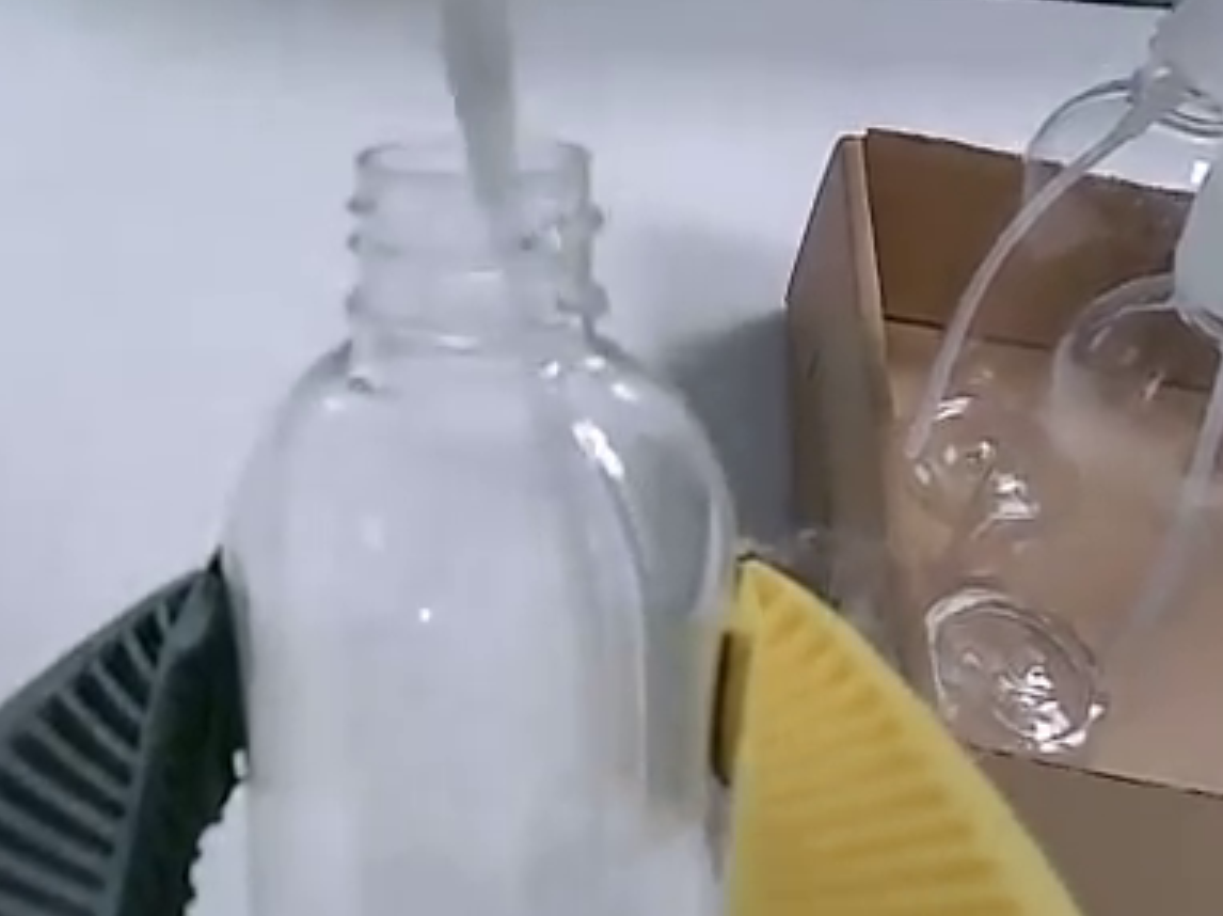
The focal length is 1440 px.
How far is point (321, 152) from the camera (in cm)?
38.0
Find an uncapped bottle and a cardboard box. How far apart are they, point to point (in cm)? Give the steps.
Uncapped bottle: at (469, 558), depth ≈ 10.8 cm
Cardboard box: at (1109, 863), depth ≈ 22.8 cm
Difference across the image ≈ 12.6 cm
Depth difference = 22.8 - 10.8 = 12.0 cm
Straight-line distance = √(difference across the image² + depth difference²) = √(12.6² + 12.0²) = 17.4 cm
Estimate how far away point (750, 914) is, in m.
0.086
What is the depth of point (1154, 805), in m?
0.216
